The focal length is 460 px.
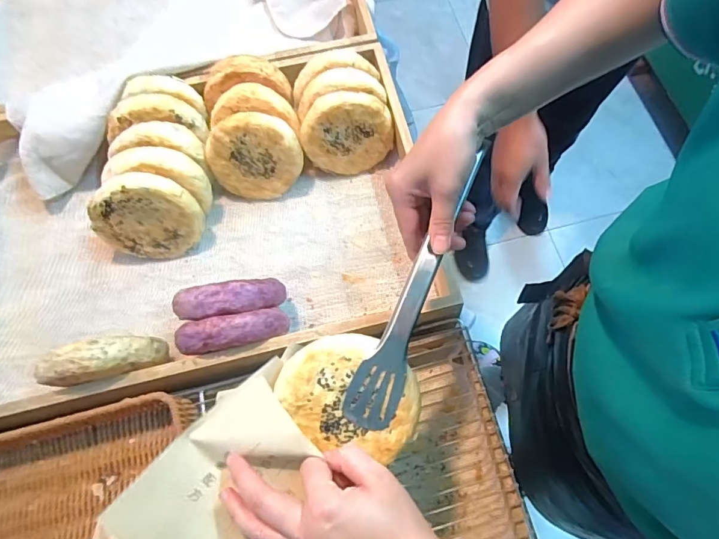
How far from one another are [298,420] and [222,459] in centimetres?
6.9

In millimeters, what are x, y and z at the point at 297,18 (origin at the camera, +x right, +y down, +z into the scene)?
(-99, -411, 765)

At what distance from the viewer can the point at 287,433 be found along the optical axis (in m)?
0.364

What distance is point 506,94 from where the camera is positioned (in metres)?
0.359

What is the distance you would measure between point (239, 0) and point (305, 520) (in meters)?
0.819

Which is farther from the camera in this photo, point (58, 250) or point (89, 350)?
point (58, 250)

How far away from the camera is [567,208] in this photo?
1.470 metres

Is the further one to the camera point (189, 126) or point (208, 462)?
point (189, 126)

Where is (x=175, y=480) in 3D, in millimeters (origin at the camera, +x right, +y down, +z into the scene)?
(-140, 162, 369)

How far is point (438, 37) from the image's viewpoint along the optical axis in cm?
173.9

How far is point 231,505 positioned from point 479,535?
28.4cm

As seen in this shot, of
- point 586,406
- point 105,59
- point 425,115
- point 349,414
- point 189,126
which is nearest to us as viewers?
point 586,406

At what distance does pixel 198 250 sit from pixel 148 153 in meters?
0.132

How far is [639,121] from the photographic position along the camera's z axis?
1.464 meters

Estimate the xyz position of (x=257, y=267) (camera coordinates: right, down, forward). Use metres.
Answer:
(-0.130, -0.002, 0.613)

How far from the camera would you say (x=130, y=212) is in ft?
1.881

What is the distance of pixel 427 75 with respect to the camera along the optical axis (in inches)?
68.14

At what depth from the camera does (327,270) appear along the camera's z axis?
1.971 ft

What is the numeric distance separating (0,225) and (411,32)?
5.031 ft

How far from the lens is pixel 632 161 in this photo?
1.475 metres

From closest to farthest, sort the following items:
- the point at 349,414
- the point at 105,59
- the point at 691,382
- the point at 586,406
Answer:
the point at 691,382, the point at 586,406, the point at 349,414, the point at 105,59

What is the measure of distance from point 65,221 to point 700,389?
0.749m
